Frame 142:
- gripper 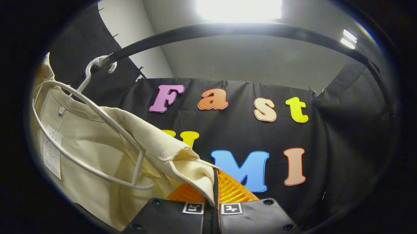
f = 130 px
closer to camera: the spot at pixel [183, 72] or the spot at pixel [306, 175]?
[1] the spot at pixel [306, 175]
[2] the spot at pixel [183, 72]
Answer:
[1]
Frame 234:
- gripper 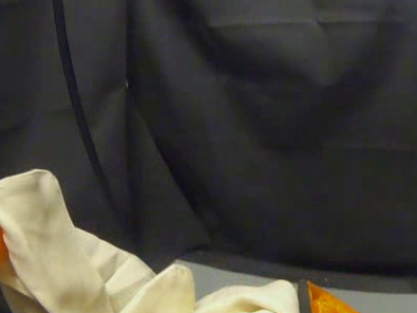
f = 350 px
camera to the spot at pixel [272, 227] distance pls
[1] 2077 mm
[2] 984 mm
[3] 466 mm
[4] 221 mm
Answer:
[2]
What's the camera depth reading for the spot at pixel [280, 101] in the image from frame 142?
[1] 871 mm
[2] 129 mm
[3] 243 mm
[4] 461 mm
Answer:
[1]
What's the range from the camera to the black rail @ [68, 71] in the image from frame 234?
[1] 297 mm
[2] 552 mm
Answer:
[2]
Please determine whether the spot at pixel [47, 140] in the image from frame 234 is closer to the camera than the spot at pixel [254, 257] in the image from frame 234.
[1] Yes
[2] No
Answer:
[1]
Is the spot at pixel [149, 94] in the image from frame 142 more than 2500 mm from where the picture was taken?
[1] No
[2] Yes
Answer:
[1]
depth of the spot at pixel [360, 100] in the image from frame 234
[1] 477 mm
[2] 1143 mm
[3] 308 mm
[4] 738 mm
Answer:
[4]
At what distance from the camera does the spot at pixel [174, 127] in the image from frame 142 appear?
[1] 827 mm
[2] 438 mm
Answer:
[1]
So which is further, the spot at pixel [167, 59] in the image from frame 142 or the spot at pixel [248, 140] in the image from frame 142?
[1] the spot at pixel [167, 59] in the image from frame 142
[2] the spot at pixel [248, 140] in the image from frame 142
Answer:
[1]
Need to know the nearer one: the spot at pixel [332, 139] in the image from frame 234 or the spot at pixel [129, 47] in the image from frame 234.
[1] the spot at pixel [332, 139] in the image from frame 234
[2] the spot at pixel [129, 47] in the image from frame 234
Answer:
[1]
